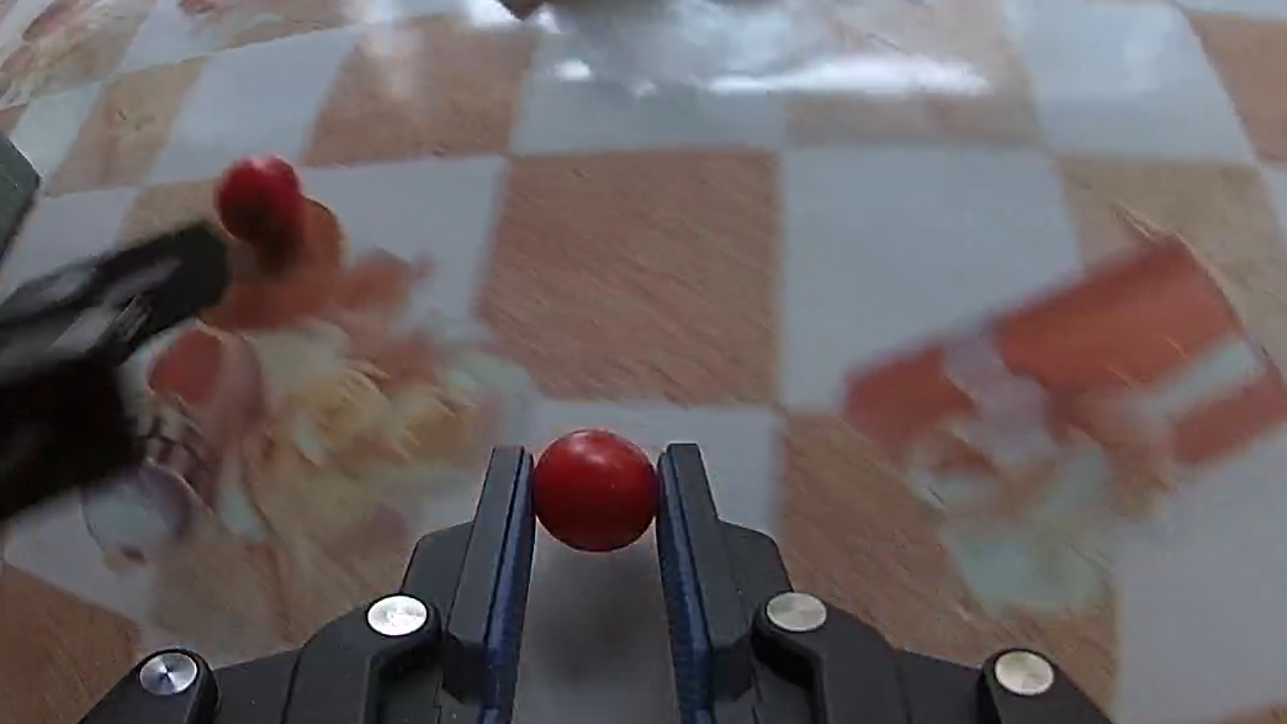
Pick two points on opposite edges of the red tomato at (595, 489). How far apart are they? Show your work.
Physical size ≈ 2.0 cm
Opposite edges: (595, 428), (595, 553)
Size in the image = 553 − 428 = 125 px
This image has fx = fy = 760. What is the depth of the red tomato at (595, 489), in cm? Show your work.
Depth = focal length × physical size / size in the image = 760 × 2.0 / 125 = 12.2 cm
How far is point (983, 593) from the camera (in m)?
0.111
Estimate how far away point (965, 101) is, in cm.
16.7
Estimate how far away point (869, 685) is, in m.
0.064
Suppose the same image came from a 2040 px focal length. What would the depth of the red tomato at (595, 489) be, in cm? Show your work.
Depth = focal length × physical size / size in the image = 2040 × 2.0 / 125 = 32.6 cm
